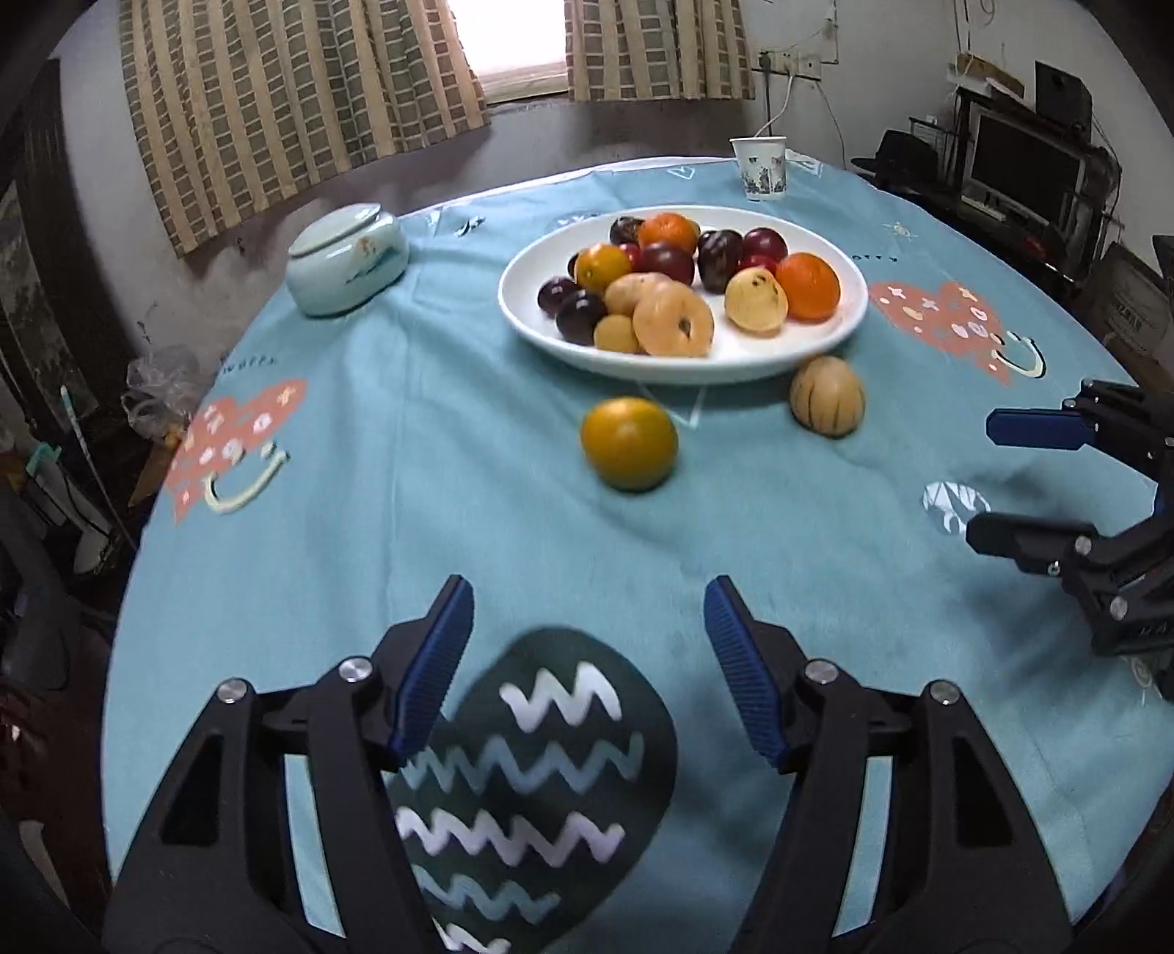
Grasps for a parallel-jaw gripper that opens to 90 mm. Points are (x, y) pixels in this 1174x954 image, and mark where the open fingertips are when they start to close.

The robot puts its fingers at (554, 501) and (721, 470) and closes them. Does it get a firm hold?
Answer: No

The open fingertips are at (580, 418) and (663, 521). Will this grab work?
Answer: Yes

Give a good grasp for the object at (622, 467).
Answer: [[568, 456], [692, 456]]

